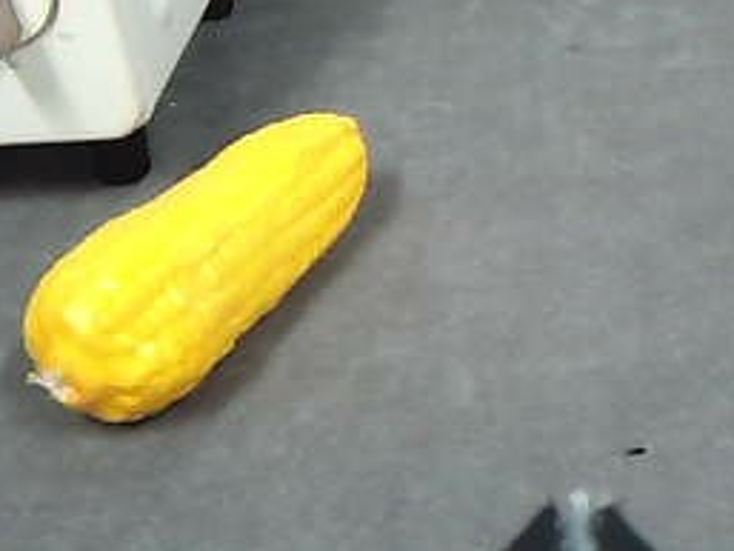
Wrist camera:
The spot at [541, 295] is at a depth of 368 millimeters.
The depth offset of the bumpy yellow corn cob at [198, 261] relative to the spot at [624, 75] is -144 millimeters.
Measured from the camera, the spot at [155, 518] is 313 millimeters away.
